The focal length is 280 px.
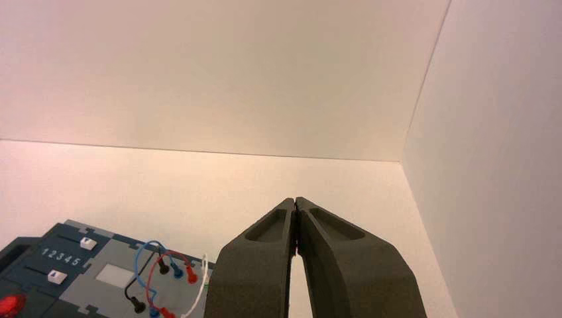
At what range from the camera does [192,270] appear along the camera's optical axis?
40.5cm

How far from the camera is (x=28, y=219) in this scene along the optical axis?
57.8 cm

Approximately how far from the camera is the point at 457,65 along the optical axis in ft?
1.589

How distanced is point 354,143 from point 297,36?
290mm

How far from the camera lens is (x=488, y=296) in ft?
1.267

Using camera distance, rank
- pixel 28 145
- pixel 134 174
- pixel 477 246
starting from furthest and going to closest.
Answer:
pixel 28 145 > pixel 134 174 > pixel 477 246

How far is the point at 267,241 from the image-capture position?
3.48 inches

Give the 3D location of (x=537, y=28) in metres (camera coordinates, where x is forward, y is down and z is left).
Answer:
(0.333, -0.157, -0.309)

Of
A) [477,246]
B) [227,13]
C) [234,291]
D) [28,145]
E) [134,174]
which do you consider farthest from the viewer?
[28,145]

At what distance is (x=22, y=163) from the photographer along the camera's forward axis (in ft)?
2.339

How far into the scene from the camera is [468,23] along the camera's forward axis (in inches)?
18.20

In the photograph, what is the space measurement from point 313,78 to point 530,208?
1.399 ft

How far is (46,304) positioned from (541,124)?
25.71 inches

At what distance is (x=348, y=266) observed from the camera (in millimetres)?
72

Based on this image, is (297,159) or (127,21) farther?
(297,159)

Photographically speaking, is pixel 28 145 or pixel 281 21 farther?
pixel 28 145

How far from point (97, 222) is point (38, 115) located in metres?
0.366

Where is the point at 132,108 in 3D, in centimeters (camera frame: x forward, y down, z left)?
(68.3, -12.6, 35.2)

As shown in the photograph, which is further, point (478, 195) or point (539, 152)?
point (478, 195)

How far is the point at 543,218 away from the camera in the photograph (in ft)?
1.026

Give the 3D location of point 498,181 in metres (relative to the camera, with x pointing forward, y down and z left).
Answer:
(0.380, 0.028, -0.302)

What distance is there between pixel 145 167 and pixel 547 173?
742 millimetres

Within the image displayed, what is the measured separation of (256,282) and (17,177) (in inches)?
34.05
